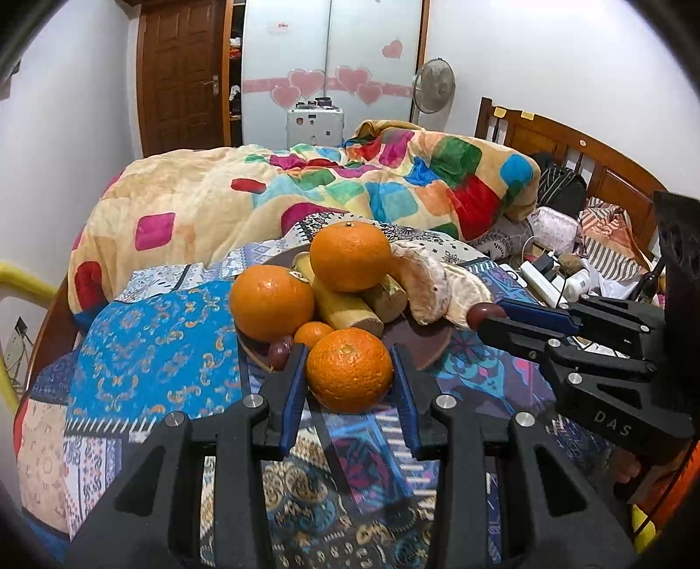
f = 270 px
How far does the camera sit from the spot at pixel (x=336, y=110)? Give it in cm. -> 146.2 cm.
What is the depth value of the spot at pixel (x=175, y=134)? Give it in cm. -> 179.7 cm.
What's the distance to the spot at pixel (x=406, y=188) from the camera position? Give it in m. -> 0.607 m.
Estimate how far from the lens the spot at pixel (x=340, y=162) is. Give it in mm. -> 924 mm.
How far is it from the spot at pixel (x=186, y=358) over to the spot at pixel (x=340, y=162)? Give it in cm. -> 89.5 cm.
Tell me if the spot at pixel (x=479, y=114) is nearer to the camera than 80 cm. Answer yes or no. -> No.
